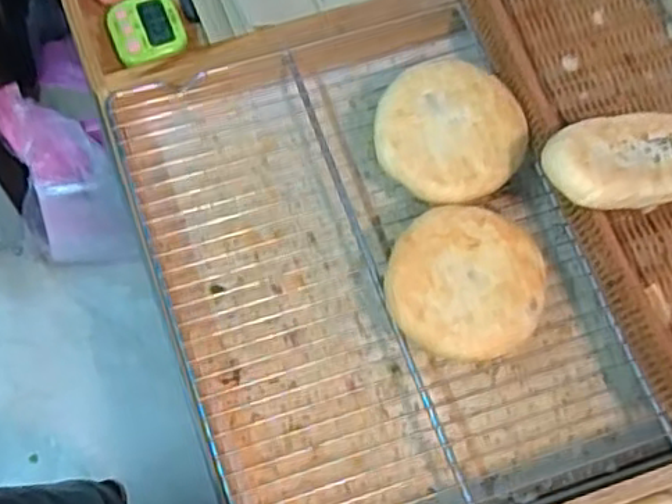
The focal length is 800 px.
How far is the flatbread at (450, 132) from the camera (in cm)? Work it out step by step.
Opposite edges: (373, 132), (528, 132)
Real size ≈ 11.4 cm
Size in the image = 528 - 373 = 155 px
Depth = focal length * real size / size in the image = 800 * 11.4 / 155 = 58.8 cm
